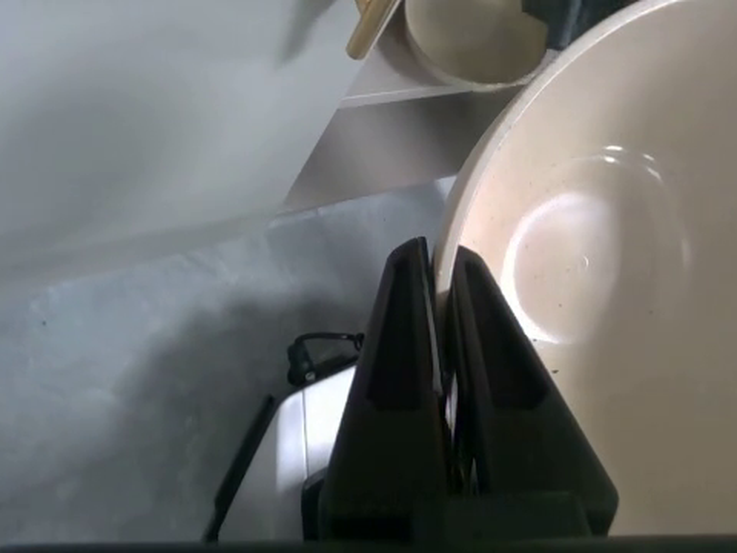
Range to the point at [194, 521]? 711 millimetres
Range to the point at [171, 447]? 711 millimetres
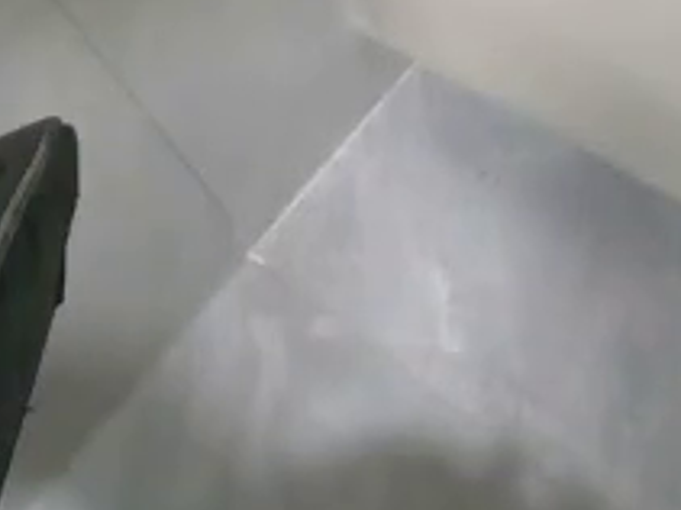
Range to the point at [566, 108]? 761 millimetres
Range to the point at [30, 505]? 1045 millimetres
